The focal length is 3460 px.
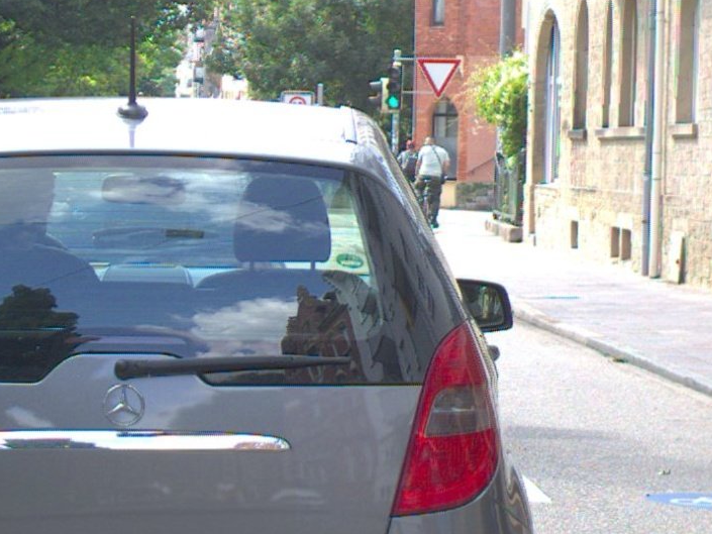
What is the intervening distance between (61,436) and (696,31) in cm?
3514

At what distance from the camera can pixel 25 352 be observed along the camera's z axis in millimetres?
7334

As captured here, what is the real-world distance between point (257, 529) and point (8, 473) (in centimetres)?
52

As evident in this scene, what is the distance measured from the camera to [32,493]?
7.01 metres

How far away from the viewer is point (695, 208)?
41599 mm

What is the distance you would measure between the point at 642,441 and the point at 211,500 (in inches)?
452

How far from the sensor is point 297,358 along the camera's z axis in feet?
24.7

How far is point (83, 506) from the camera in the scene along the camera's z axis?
701 cm

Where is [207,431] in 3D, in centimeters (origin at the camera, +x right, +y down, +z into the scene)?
(-30, 33, 703)

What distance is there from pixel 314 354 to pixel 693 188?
34917 millimetres

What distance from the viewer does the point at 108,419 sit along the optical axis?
705 centimetres

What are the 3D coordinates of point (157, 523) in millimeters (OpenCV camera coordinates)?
(-404, 519, 7051)

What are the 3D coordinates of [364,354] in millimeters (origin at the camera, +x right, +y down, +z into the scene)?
(16, 182, 7184)

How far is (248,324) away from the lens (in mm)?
7515

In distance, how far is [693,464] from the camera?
17.2m

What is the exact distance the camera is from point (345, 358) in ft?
24.6

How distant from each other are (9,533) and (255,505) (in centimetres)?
50

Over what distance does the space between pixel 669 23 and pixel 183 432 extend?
39.2 m
